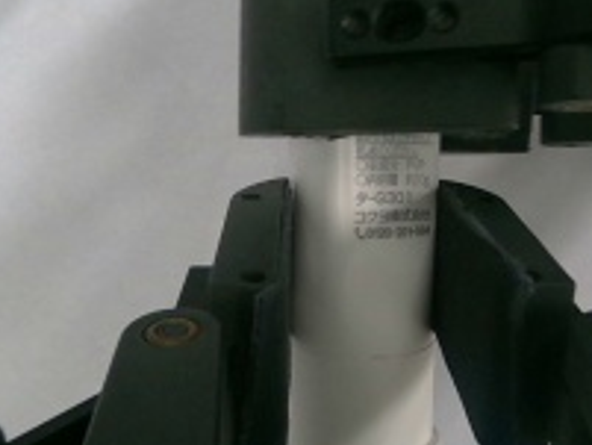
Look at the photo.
Input: what is distance between the point at <455, 110> and the white tube at <369, 305>
Answer in centimetres. Digits only.
Output: 3.1
Input: how far away is the white tube at <369, 305> from the camera in this shot
Answer in centimetres. Digits only.
Output: 9.4
Input: I want to know how far the point at <160, 411> is from the camera. Answer in centimetres. Digits only.
Output: 6.1
Input: Nearer to camera: the point at <546, 231>, or the point at <178, 231>?
Output: point at <178, 231>
